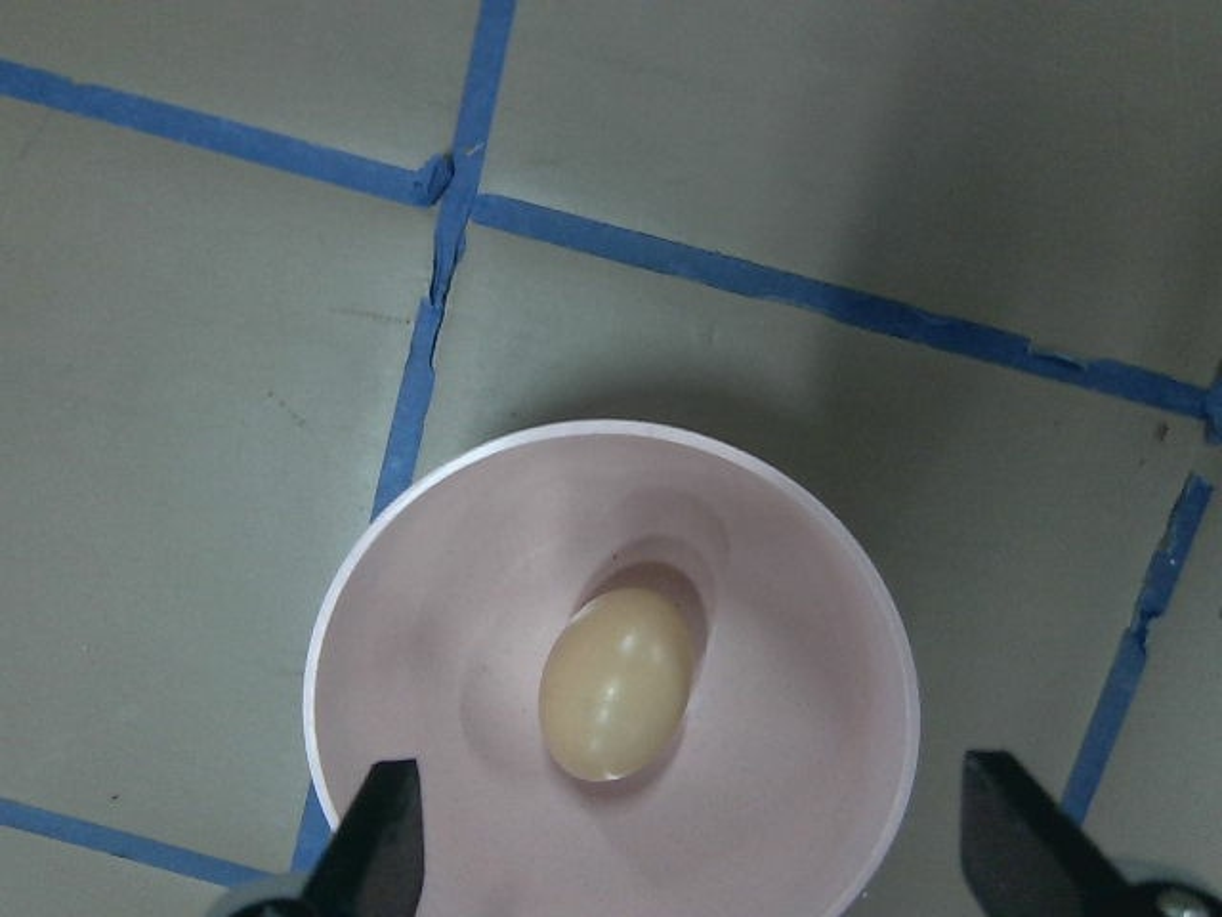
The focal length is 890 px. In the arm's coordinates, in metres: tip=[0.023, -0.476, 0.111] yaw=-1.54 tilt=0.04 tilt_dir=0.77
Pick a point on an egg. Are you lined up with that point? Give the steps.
Egg: pixel (617, 669)
Spot straight below the gripper: (671, 638)
Error right in the picture ≈ -0.015 m
Error up in the picture ≈ -0.007 m
Picture right, in the arm's axes = (cos(yaw), sin(yaw)) = (cos(-1.54), sin(-1.54)) = (0.031, -1.000)
Picture up, in the arm's axes = (-sin(yaw), cos(yaw)) = (1.000, 0.031)
Move = error right × picture right + error up × picture up = -0.015 × (0.031, -1.000) + (-0.007) × (1.000, 0.031) = (-0.007, 0.015) m
New position = tip + move = (0.023, -0.476) + (-0.007, 0.015) = (0.016, -0.461) m
Length of the move = √((-0.007)² + 0.015²) = 0.017 m
Lined up (within 0.02 m)? 0.017 < 0.02, so yes
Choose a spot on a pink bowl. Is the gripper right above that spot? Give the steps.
Pink bowl: pixel (770, 810)
Spot straight below the gripper: (671, 638)
Error right in the picture ≈ 0.027 m
Error up in the picture ≈ -0.050 m
Picture right, in the arm's axes = (cos(yaw), sin(yaw)) = (cos(-1.54), sin(-1.54)) = (0.031, -1.000)
Picture up, in the arm's axes = (-sin(yaw), cos(yaw)) = (1.000, 0.031)
Move = error right × picture right + error up × picture up = 0.027 × (0.031, -1.000) + (-0.050) × (1.000, 0.031) = (-0.049, -0.029) m
New position = tip + move = (0.023, -0.476) + (-0.049, -0.029) = (-0.026, -0.505) m
Length of the move = √((-0.049)² + (-0.029)²) = 0.057 m
Lined up (within 0.02 m)? 0.057 ≥ 0.02, so no
